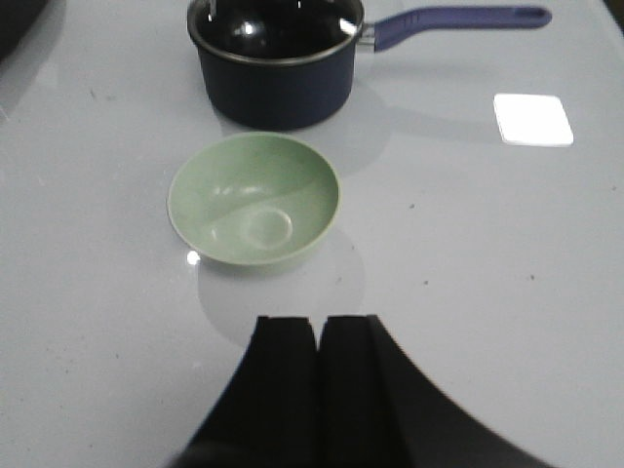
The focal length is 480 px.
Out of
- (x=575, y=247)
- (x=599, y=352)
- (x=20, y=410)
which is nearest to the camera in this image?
(x=20, y=410)

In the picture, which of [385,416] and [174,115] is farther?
[174,115]

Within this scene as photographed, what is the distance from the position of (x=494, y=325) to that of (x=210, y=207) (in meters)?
0.259

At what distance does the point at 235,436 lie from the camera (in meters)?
0.075

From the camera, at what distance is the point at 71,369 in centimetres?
34.9

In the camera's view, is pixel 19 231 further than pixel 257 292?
Yes

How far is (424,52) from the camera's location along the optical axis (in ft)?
1.924

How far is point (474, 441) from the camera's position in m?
0.073

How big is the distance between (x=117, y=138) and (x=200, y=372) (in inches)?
10.39

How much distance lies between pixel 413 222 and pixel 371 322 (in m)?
0.330

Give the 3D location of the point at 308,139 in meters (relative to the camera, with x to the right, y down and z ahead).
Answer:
(0.000, -0.085, 0.494)

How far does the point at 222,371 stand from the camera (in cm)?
34.9

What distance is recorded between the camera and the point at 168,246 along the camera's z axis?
41.4cm

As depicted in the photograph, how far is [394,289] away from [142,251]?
21.4 cm

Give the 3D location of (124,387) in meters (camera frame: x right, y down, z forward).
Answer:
(-0.130, 0.116, 0.342)

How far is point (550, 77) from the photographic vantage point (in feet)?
1.832

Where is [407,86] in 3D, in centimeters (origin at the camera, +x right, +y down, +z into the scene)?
(11.1, -15.5, 54.7)

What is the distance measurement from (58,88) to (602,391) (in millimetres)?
583

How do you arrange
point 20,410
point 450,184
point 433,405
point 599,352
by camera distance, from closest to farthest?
1. point 433,405
2. point 20,410
3. point 599,352
4. point 450,184

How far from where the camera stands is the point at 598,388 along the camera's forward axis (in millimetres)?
346

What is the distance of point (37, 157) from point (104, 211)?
10.3 cm

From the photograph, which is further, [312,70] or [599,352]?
[312,70]

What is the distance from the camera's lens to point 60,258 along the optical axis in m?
0.403
